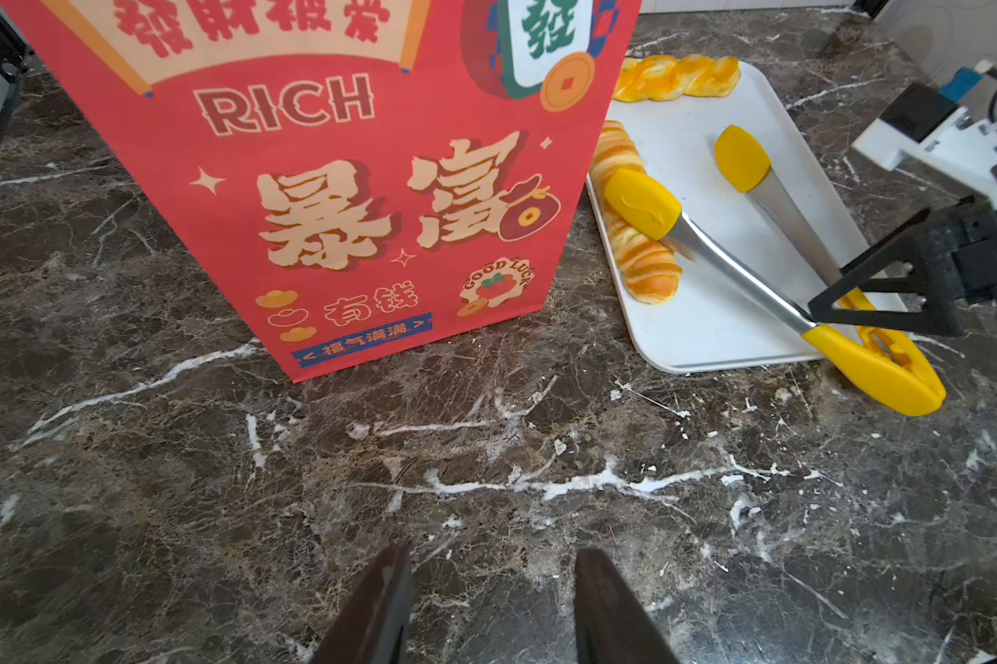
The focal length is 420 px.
Input: After a 43 cm push forward along its pointing axis, is the end effector still shy of the white tray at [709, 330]?
Output: No.
Input: Camera view: the white tray left or right of the gripper?
Output: Right.
